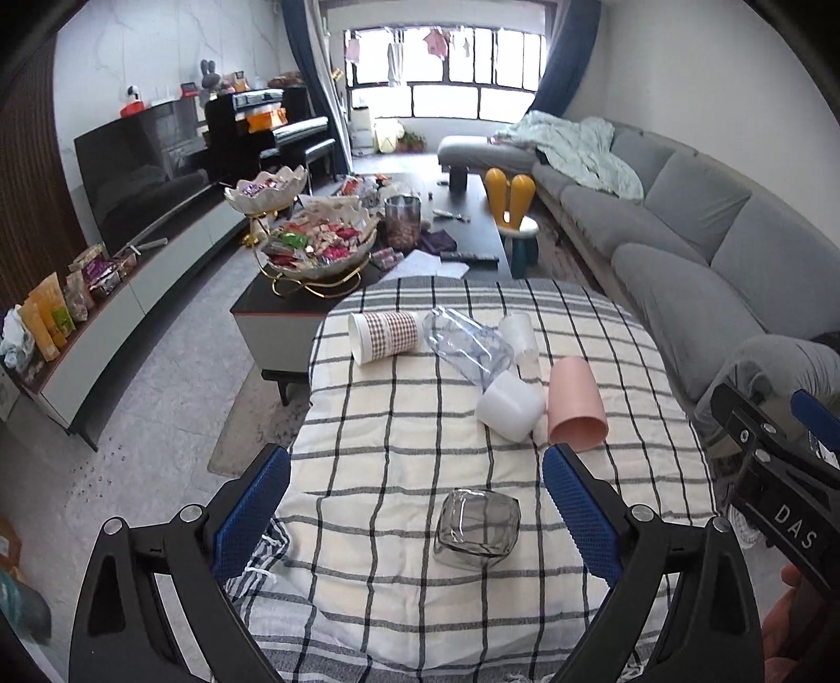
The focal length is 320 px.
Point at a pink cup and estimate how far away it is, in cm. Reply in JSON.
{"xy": [575, 405], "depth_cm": 32.4}
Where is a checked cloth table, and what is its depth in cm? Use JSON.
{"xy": [399, 473], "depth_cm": 34.2}
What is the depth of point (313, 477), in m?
0.337
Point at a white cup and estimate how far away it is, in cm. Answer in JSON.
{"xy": [512, 407], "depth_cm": 33.9}
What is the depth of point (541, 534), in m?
0.286
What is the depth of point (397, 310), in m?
0.540
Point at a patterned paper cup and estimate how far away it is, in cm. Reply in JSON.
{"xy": [384, 337], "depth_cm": 42.1}
